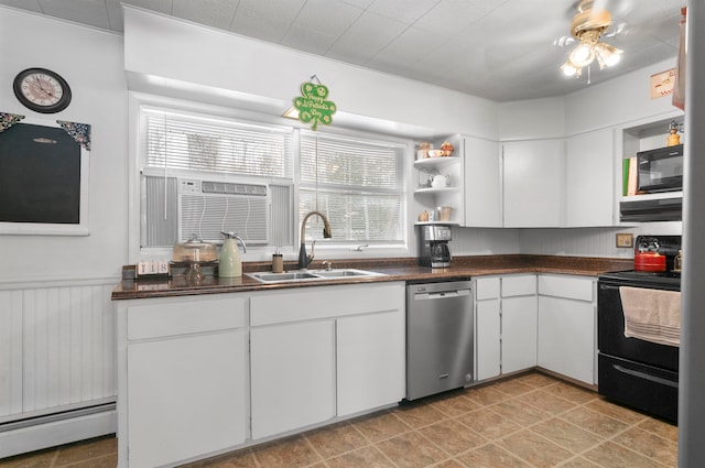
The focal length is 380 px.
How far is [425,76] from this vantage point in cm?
305

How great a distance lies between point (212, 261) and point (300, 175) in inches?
39.0

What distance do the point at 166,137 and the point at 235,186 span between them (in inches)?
21.4

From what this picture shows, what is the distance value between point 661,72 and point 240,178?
3198mm

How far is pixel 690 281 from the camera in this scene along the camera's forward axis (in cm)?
32

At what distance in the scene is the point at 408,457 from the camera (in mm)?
2031

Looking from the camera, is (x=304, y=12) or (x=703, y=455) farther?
(x=304, y=12)

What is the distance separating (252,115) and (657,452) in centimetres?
323

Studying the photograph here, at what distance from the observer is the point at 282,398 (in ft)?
7.11

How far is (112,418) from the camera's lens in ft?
7.52

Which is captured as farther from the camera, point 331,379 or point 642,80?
point 642,80

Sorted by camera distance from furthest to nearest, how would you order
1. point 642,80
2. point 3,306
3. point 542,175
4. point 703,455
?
point 542,175 > point 642,80 > point 3,306 > point 703,455

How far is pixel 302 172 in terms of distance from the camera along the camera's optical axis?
120 inches

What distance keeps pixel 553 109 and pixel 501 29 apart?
1.45 metres

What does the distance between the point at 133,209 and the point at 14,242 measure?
2.03ft

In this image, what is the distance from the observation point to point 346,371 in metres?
2.38

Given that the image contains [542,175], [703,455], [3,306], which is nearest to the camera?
[703,455]

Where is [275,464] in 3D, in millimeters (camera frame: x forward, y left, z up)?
(1991, 404, -1215)

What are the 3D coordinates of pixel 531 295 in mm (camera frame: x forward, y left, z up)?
(3219, -1527, -526)

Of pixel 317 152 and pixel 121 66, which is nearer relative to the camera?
pixel 121 66

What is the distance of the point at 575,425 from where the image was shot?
2359 millimetres

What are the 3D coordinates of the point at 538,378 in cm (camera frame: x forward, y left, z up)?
(315, -155, -120)

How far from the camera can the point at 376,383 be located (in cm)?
248
